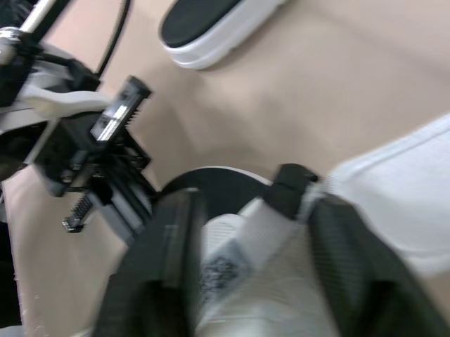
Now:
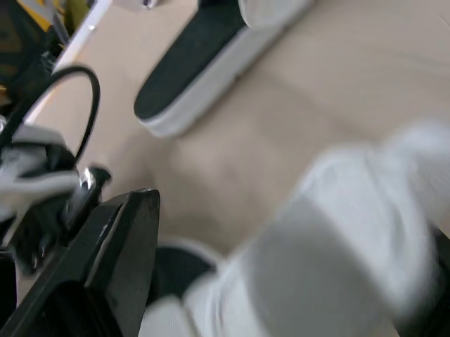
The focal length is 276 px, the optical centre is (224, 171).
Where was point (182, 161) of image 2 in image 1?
[210, 95]
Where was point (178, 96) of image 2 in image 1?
[216, 20]
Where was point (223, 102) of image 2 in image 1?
[257, 35]
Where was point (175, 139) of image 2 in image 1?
[200, 73]
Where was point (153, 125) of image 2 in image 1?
[184, 51]
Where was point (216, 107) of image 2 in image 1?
[249, 40]
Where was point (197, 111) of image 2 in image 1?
[233, 40]
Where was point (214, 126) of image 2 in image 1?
[247, 59]
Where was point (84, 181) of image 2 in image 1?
[120, 96]
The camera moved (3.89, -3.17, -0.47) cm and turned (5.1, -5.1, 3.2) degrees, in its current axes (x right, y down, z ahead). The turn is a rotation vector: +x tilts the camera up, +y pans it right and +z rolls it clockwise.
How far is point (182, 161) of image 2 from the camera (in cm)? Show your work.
Same point in image 1: (210, 95)
Lens distortion: small
Corrected for the turn = (210, 95) rotated by (-5.1, 5.1, -3.2) degrees = (231, 121)
Parallax in x = 231 - 182 = 49 px
Pixels from centre = 231 - 224 = 7 px
Depth = (focal length * move right - pixels from centre * move ahead) / parallax = (276 * 3.89 - 7 * (-0.47)) / 49 = (1073.64 - (-3.29)) / 49 = 1076.93 / 49 = 22.0 cm
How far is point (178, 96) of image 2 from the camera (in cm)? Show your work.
Same point in image 1: (216, 20)
Lens distortion: small
Corrected for the turn = (216, 20) rotated by (-5.1, 5.1, -3.2) degrees = (233, 50)
Parallax in x = 233 - 178 = 55 px
Pixels from centre = 233 - 224 = 9 px
Depth = (focal length * move right - pixels from centre * move ahead) / parallax = (276 * 3.89 - 9 * (-0.47)) / 55 = (1073.64 - (-4.23)) / 55 = 1077.87 / 55 = 19.6 cm
